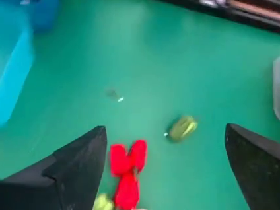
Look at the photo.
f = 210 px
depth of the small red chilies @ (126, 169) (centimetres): 25.5
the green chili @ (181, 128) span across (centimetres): 2.3
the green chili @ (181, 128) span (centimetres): 3.9
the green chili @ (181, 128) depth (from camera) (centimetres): 28.0
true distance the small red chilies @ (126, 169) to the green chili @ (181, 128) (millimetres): 89
